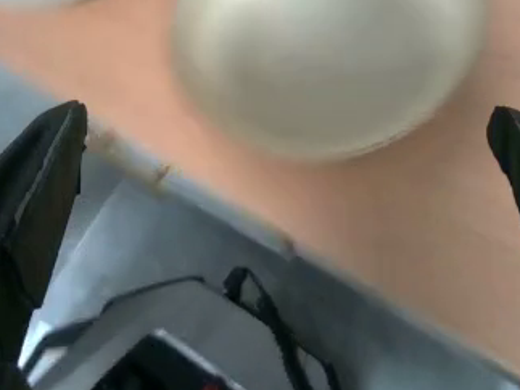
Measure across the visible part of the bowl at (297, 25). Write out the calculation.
True size ≈ 15.8 cm
Edge pixels: (173, 25), (483, 25)
Size in the image = 483 − 173 = 310 px
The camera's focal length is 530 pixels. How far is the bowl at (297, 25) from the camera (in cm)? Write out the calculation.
Distance = focal length × true size / size in the image = 530 × 15.8 / 310 = 27.0 cm
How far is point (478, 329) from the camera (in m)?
0.210
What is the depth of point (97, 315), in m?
1.066
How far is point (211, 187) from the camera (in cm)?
25.7
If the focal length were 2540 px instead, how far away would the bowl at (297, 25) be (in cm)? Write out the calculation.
Distance = focal length × true size / size in the image = 2540 × 15.8 / 310 = 129.5 cm
